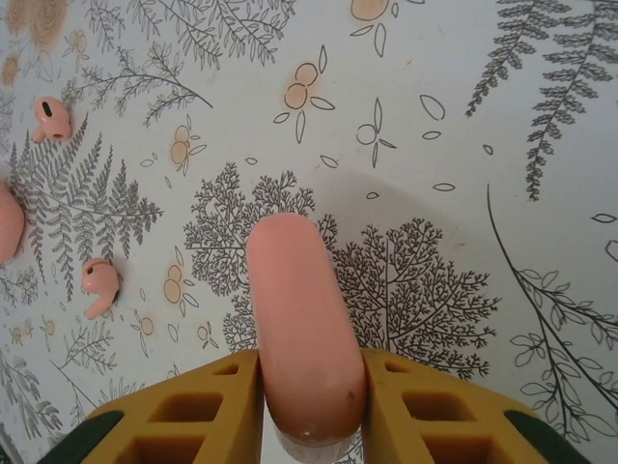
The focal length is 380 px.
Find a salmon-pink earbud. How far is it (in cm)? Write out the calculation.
Position in the image: (52, 116)
Opposite edges: (51, 97), (51, 139)
Span in pixels = 139 - 97 = 42 px
Physical span ≈ 2.2 cm
Depth = focal length · physical span / span in pixels = 380 · 2.2 / 42 = 19.9 cm
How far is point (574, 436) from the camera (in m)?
0.090
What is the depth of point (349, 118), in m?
0.123
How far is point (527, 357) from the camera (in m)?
0.096
